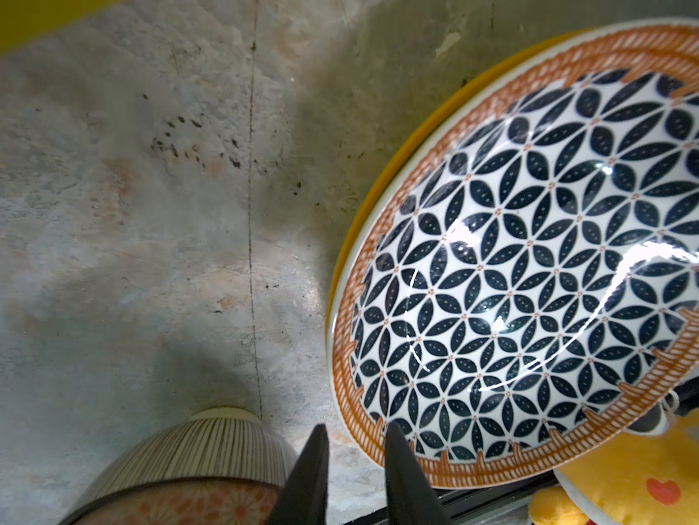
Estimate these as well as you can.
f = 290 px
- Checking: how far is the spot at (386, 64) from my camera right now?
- 4.6 inches
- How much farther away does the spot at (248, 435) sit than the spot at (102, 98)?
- 1.1 inches
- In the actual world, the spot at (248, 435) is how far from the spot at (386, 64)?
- 6.2 inches
